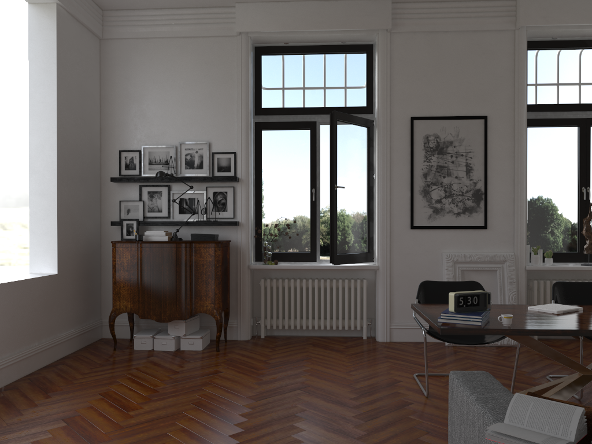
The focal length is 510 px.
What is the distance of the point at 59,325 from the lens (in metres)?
5.30

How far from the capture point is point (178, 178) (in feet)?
19.8

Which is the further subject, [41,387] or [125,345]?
[125,345]

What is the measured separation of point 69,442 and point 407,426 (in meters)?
2.19

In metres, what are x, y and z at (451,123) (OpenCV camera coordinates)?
(1.82, -1.29, 6.01)

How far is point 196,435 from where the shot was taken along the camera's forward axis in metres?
3.32

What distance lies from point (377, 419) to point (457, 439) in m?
1.32

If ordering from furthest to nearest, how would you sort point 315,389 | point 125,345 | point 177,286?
point 125,345 > point 177,286 > point 315,389

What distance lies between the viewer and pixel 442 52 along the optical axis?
6.02 metres

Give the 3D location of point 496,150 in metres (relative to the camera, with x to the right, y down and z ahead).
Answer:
(2.35, -0.97, 6.00)

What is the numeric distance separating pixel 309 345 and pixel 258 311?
3.17 ft

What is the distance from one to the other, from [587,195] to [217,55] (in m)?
4.78

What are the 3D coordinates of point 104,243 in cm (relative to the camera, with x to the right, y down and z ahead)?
(-234, 13, 627)

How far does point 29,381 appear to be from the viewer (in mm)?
4506

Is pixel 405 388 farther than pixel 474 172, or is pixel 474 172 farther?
pixel 474 172

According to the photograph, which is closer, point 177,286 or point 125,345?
point 177,286

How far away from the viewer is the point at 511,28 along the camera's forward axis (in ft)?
19.5

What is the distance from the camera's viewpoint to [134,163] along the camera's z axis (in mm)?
6208

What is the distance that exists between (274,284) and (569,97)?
4254 mm

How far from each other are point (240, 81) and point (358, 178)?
1.82 metres

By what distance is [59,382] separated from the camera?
4.47 metres

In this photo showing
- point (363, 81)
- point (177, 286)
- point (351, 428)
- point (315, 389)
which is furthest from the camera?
point (363, 81)

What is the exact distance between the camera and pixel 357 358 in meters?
5.29
